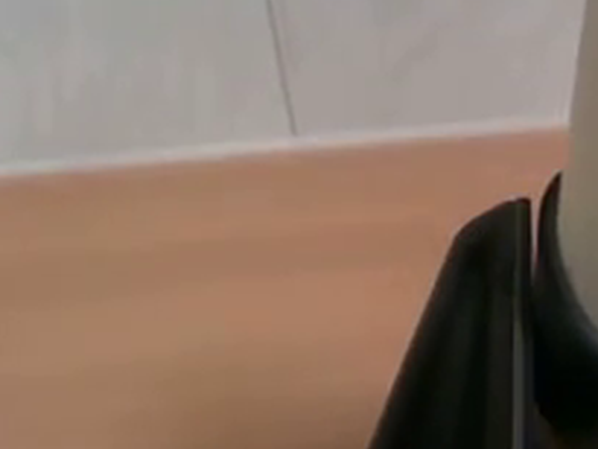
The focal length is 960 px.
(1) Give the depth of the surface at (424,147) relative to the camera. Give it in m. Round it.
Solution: 0.64 meters
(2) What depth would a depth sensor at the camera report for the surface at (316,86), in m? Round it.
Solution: 0.64 meters
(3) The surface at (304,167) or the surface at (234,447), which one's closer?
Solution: the surface at (234,447)
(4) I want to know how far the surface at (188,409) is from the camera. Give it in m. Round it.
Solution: 0.47 meters
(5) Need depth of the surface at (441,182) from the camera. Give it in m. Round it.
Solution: 0.60 meters
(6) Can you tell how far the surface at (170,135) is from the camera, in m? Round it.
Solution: 0.67 meters
